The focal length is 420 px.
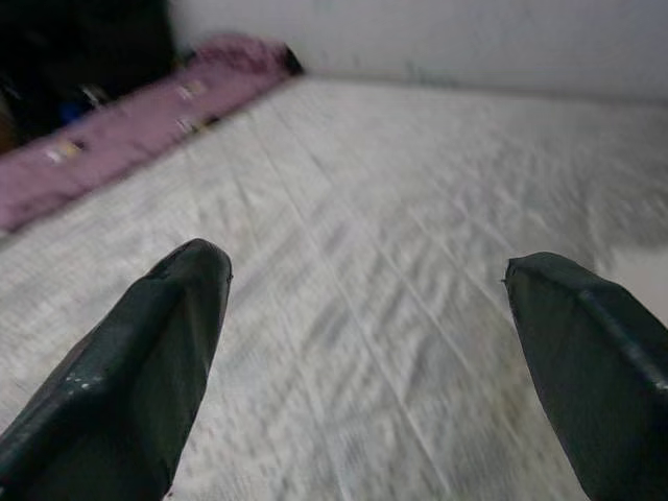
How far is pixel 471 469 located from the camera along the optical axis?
428mm

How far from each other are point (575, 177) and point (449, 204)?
270mm

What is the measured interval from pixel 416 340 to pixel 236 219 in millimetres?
430

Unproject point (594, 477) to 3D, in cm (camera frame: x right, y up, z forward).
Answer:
(4.5, -3.9, 7.3)

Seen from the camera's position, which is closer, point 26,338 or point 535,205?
point 26,338

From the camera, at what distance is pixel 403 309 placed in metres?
0.601

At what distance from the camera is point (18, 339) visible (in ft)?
2.022

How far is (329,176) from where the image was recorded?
912mm

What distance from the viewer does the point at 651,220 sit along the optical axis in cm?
71.5

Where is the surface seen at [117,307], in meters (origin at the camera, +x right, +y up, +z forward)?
(-0.035, -0.010, 0.069)

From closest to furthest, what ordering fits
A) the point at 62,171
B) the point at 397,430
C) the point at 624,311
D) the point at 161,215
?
1. the point at 624,311
2. the point at 397,430
3. the point at 161,215
4. the point at 62,171

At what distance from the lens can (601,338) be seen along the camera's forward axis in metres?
0.068

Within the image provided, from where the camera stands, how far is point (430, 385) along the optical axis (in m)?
0.504

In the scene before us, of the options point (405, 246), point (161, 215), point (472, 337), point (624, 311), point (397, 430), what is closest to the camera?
point (624, 311)

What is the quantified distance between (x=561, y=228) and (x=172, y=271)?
0.765 meters

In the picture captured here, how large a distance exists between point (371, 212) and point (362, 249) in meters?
0.111

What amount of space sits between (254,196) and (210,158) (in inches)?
9.43

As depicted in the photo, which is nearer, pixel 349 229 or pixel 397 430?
pixel 397 430

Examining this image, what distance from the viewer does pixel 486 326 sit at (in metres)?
0.568

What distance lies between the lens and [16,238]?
83.5cm

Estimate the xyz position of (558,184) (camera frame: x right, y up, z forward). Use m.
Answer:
(0.441, 0.121, 0.825)

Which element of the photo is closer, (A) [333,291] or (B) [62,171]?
(A) [333,291]
